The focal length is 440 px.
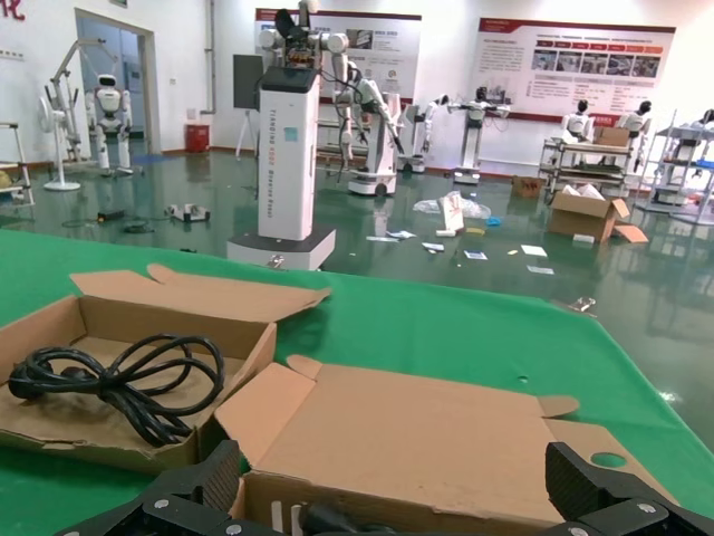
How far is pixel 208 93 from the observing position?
23.474ft

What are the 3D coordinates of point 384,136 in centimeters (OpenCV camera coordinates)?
(31.8, -170.5, 557.5)

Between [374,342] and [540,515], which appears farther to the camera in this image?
[374,342]

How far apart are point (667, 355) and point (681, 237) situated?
3.29 meters

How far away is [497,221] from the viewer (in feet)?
15.77

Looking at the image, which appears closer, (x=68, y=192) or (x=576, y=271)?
(x=576, y=271)

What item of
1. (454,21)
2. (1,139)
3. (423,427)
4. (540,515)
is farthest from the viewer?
(454,21)

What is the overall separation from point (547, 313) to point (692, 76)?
7137mm

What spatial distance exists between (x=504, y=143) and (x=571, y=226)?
2464 mm

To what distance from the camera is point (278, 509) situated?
0.896 feet

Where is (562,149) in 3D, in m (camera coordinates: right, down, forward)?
(2.570, -1.534, 5.489)

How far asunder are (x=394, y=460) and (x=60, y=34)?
6598mm

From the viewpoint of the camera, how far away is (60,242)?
0.84 m

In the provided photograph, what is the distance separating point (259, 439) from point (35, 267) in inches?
24.49

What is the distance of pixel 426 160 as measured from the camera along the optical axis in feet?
22.13

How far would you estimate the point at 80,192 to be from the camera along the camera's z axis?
4743 mm

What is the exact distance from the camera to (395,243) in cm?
379.9

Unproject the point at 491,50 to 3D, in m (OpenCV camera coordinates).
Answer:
(1.900, -3.162, 6.245)

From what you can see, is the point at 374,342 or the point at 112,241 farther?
the point at 112,241

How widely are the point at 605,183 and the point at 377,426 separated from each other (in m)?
5.95

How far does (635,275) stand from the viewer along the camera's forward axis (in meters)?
3.47

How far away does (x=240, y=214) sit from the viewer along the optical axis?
4370 millimetres

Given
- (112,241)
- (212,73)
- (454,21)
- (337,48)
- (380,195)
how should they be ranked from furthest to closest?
1. (212,73)
2. (454,21)
3. (380,195)
4. (112,241)
5. (337,48)
